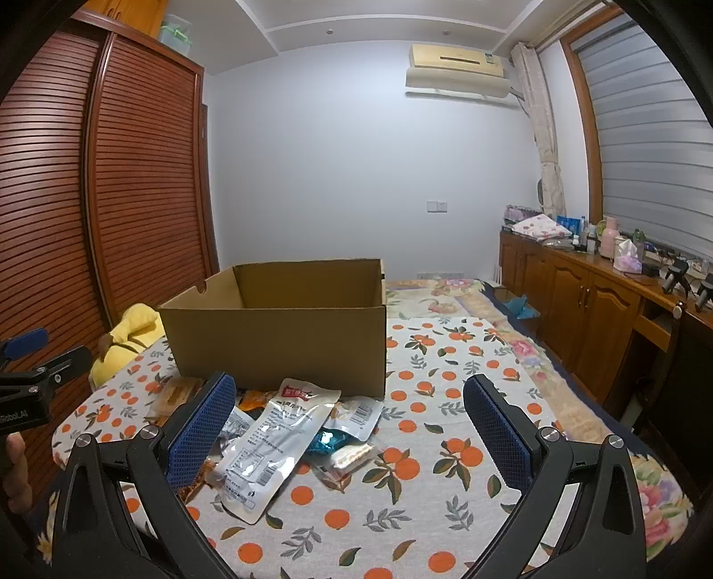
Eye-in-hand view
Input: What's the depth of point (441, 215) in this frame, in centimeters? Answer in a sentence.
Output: Looking through the camera, point (441, 215) is about 212.3 centimeters away.
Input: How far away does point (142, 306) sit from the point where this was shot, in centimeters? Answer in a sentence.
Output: Relative to the camera, point (142, 306) sits at a depth of 68.0 centimeters.
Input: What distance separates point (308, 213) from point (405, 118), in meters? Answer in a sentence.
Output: The direct distance between point (308, 213) and point (405, 118) works out to 1.144 meters.
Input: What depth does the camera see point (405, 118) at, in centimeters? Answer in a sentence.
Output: Point (405, 118) sits 185.8 centimeters from the camera.
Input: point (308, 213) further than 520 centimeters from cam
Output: No.
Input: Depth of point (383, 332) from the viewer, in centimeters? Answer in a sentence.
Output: From the lens, point (383, 332) is about 29.1 centimeters away.
